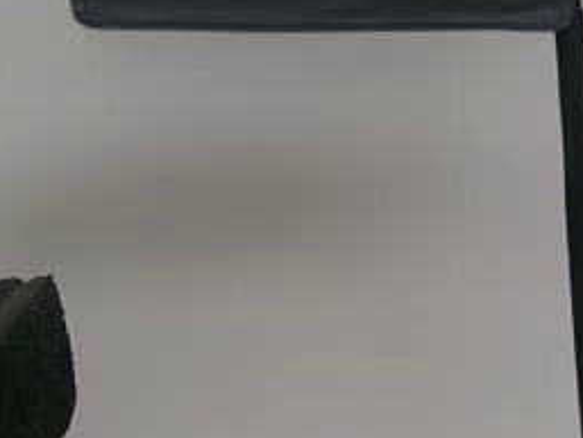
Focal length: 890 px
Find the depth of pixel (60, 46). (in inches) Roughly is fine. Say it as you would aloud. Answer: Twenty-two inches.
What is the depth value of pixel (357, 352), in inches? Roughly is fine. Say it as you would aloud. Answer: Eighteen inches.
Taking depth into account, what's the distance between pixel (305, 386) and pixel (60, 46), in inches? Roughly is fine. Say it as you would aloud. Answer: Ten inches.
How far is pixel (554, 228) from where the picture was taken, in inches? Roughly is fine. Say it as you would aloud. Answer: Eighteen inches.
